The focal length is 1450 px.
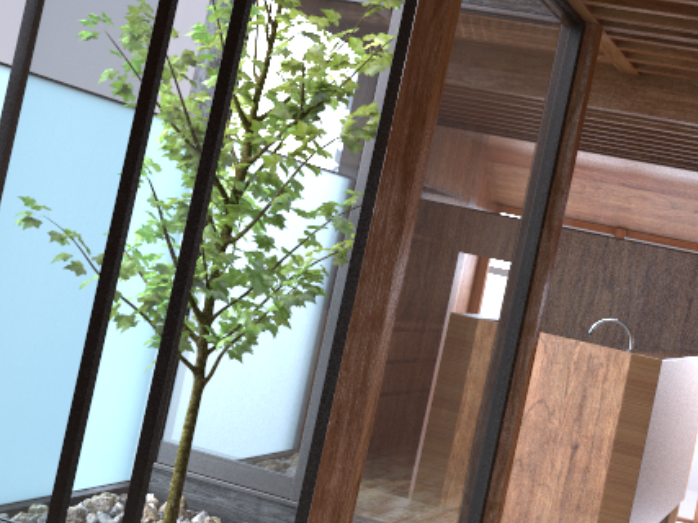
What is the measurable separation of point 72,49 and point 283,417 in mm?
2427

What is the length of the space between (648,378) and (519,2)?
2350mm

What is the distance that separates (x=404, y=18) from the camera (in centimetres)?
423

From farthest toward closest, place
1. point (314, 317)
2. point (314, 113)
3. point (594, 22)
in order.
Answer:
1. point (314, 317)
2. point (594, 22)
3. point (314, 113)

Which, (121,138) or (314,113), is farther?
(314,113)

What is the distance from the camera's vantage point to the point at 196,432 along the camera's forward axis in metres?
6.62

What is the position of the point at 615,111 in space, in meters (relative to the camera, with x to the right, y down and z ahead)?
(1.37, -0.77, 7.39)

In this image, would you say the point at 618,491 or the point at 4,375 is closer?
the point at 4,375

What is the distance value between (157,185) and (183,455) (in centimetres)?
141

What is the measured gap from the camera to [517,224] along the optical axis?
579 centimetres

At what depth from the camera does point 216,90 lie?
4424mm

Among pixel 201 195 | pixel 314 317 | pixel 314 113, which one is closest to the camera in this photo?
pixel 201 195

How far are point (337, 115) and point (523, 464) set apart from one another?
75.4 inches

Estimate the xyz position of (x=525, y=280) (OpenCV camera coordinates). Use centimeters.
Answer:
(74, 8, 609)

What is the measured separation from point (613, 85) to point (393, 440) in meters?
3.19

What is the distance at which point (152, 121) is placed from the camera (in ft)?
14.8

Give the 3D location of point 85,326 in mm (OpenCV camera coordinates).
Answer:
(-811, 198, 4493)

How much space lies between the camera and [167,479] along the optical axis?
6.63 metres

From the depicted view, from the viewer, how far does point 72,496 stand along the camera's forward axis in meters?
4.53

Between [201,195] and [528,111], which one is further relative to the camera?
[528,111]

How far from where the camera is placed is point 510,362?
6089mm

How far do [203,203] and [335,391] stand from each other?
2.38 ft

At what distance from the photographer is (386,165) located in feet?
13.7
